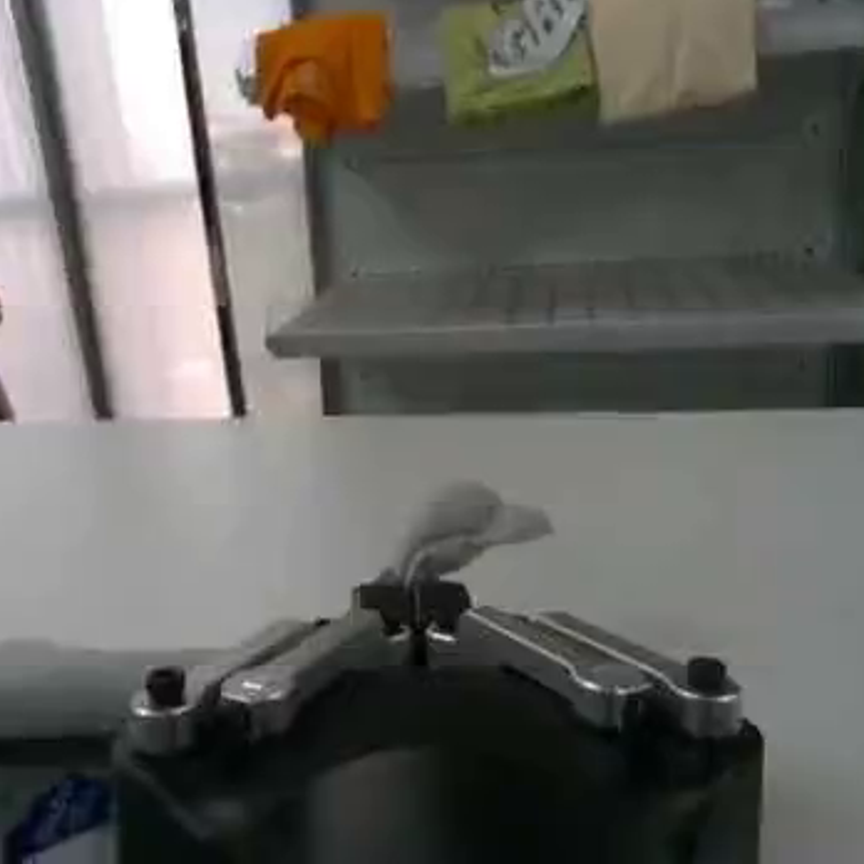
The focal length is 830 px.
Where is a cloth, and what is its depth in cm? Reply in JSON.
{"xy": [669, 26], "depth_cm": 99.9}
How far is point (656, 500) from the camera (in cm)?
48.9
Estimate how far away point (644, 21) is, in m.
1.00
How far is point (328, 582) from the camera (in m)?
0.43
